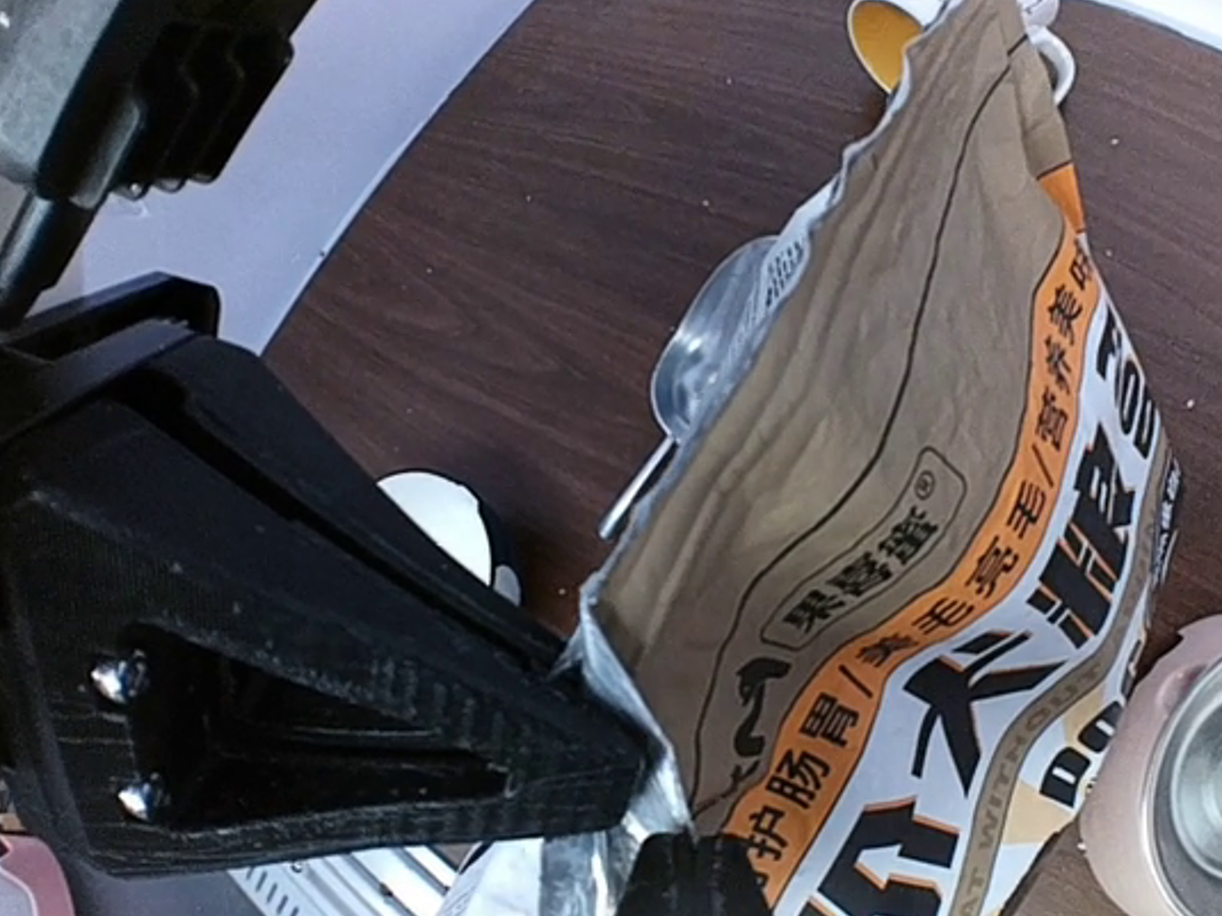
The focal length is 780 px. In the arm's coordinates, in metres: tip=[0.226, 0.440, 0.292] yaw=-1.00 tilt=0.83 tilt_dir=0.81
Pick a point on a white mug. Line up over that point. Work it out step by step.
White mug: at (896, 7)
Where the gripper would land: (846, 778)
Offset right in the picture ≈ 0.081 m
Offset up in the picture ≈ 0.397 m
Picture right, in the arm's axes = (cos(yaw), sin(yaw)) = (cos(-1.00), sin(-1.00)) = (0.540, -0.841)
Picture up, in the arm's axes = (-sin(yaw), cos(yaw)) = (0.841, 0.540)
Move = offset right × picture right + offset up × picture up = 0.081 × (0.540, -0.841) + 0.397 × (0.841, 0.540) = (0.378, 0.146) m
New position = tip + move = (0.226, 0.440) + (0.378, 0.146) = (0.604, 0.586) m
Distance to move = √(0.378² + 0.146²) = 0.405 m
Already lined up (within 0.02 m)? 0.405 ≥ 0.02, so no
